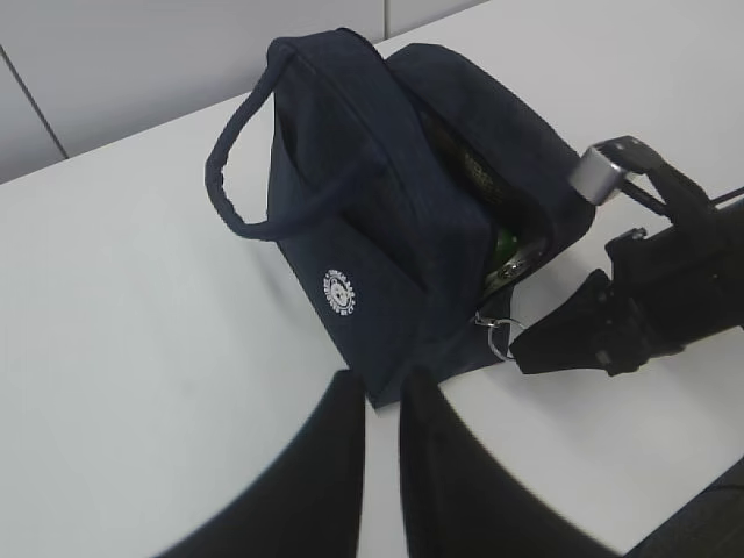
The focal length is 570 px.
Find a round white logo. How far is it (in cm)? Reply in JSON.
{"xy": [340, 292], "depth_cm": 39.0}
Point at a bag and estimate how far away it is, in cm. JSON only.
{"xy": [373, 231], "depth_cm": 33.5}
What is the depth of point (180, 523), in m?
0.384
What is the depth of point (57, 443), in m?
0.418
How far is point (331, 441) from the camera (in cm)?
8.8
